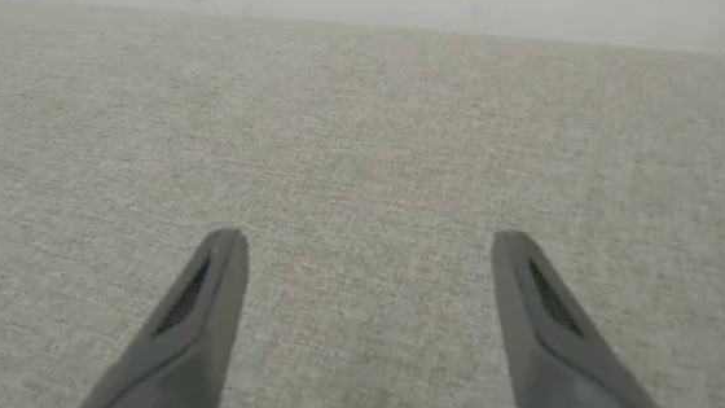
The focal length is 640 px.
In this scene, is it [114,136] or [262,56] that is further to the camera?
[262,56]

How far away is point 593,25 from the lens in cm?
39.0

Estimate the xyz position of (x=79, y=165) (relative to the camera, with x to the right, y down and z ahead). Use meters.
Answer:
(-0.095, -0.013, 0.217)

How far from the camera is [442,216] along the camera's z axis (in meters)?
0.18

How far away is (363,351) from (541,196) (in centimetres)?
7.4

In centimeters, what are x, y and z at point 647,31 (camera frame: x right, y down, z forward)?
(17.4, -10.5, 38.0)

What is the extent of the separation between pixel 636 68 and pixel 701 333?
0.448 ft

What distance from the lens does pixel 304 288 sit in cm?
16.4

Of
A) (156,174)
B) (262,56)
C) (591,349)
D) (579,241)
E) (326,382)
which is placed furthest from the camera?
(262,56)

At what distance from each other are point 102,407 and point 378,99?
178mm

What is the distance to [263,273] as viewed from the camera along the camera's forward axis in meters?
0.17

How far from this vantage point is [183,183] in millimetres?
203

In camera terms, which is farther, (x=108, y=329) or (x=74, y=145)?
(x=74, y=145)

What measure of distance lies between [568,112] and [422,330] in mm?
112

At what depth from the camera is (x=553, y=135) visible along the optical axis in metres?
0.21

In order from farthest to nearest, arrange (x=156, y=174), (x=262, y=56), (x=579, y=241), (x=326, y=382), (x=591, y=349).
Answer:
(x=262, y=56), (x=156, y=174), (x=579, y=241), (x=326, y=382), (x=591, y=349)

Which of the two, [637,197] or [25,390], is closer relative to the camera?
[25,390]

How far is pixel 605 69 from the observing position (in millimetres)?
248

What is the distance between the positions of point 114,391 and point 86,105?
20.0 cm

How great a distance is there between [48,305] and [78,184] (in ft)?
0.17

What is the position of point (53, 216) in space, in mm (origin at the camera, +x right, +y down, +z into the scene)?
(-94, 4, 195)

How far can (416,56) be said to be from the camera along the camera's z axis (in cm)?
26.9

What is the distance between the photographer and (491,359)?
14.3 centimetres
